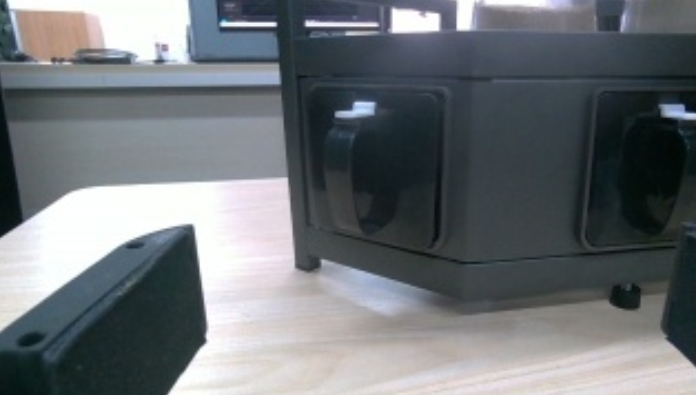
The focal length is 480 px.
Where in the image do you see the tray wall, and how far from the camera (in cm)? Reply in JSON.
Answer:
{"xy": [515, 165], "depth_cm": 23.6}

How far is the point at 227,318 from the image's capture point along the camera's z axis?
0.264 meters

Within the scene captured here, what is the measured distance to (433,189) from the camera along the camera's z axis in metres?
0.247

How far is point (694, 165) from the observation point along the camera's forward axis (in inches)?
8.77

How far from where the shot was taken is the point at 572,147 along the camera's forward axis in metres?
0.240

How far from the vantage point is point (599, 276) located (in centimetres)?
26.1

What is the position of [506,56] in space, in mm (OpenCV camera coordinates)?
(75, -67, 224)

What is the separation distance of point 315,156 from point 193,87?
1.346 meters

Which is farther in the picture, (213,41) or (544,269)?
(213,41)

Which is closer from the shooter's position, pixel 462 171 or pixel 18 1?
pixel 462 171

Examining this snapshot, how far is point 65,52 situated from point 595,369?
3.900 meters

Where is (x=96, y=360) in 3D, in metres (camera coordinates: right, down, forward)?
(-0.035, 0.023, 0.069)

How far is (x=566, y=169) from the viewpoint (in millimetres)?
242

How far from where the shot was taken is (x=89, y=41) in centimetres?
342.3

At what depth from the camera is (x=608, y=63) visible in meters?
0.230

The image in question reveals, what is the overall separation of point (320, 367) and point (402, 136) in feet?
0.404

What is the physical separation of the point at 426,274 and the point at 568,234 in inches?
3.14

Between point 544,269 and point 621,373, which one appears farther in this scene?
point 544,269
